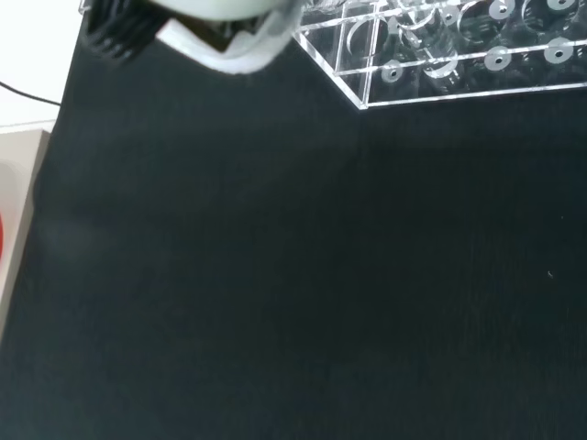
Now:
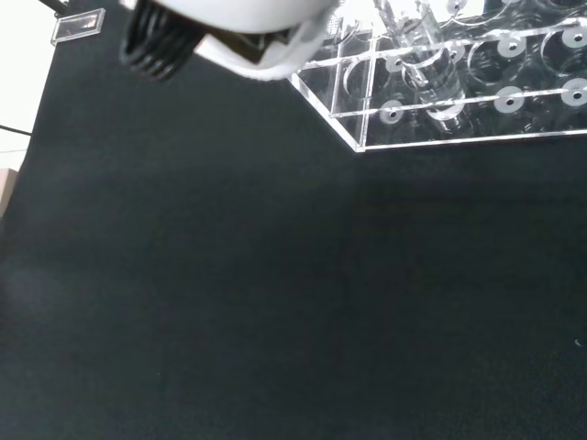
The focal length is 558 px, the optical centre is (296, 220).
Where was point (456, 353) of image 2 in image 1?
[443, 286]
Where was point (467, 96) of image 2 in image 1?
[459, 54]
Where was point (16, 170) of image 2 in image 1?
[49, 132]
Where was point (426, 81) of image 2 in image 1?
[420, 40]
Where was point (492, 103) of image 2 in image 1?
[483, 60]
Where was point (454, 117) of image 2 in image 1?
[448, 75]
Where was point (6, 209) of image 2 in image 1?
[41, 167]
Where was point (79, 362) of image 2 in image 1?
[110, 302]
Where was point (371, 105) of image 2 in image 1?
[374, 63]
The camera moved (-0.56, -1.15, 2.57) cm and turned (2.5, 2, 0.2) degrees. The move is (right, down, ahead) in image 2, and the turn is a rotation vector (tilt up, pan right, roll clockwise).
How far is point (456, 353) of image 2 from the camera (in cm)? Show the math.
Match in image 1: (443, 286)
Lens distortion: small
Corrected for the turn = (443, 286) rotated by (-2.5, -2, -0.2) degrees = (423, 310)
Disparity in y = 310 − 353 = -43 px
Pixels from centre = 310 − 220 = 90 px
Depth = (focal length × move down − pixels from centre × move ahead) ÷ disparity = (558 × (-1.15) − 90 × 2.57) ÷ (-43) = (-641.7 − 231.3) ÷ (-43) = -873 ÷ (-43) = 20.3 cm
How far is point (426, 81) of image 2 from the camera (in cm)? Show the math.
Match in image 1: (420, 40)
Lens distortion: small
Corrected for the turn = (420, 40) rotated by (-2.5, -2, -0.2) degrees = (398, 67)
Disparity in x = 398 − 426 = -28 px
Pixels from centre = 398 − 296 = 102 px
Depth = (focal length × move right − pixels from centre × move ahead) ÷ disparity = (558 × (-0.56) − 102 × 2.57) ÷ (-28) = (-312.48 − 262.14) ÷ (-28) = -574.62 ÷ (-28) = 20.5 cm
